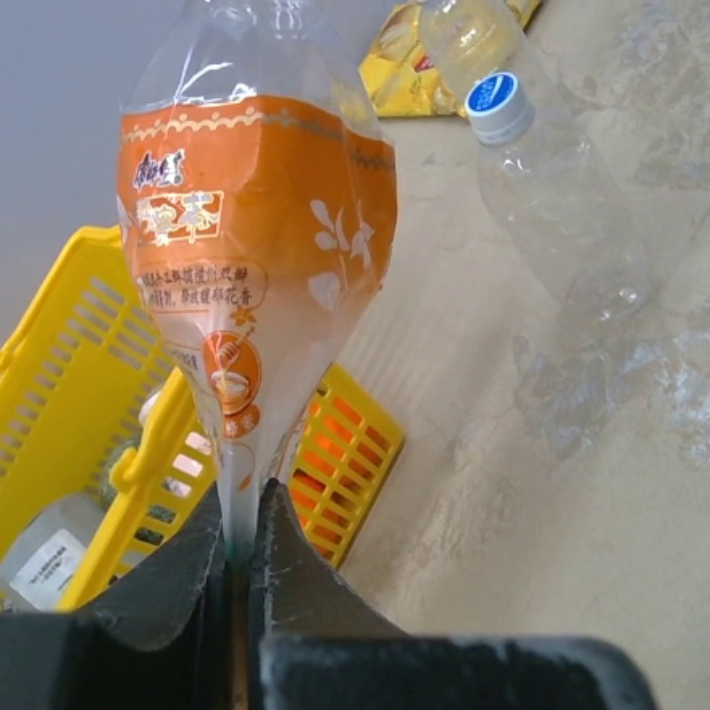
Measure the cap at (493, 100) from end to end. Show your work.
Physical span: about 3.6 cm
Edges: (482, 79), (514, 139)
Span in pixels = sqrt((514 - 482)^2 + (139 - 79)^2) = 68 px
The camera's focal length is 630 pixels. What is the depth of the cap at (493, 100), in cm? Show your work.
Depth = focal length * physical span / span in pixels = 630 * 3.6 / 68 = 33.4 cm
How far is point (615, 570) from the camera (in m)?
0.385
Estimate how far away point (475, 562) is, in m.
0.449
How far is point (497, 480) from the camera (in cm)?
46.4
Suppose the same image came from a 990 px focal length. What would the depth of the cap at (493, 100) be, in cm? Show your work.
Depth = focal length * physical span / span in pixels = 990 * 3.6 / 68 = 52.4 cm
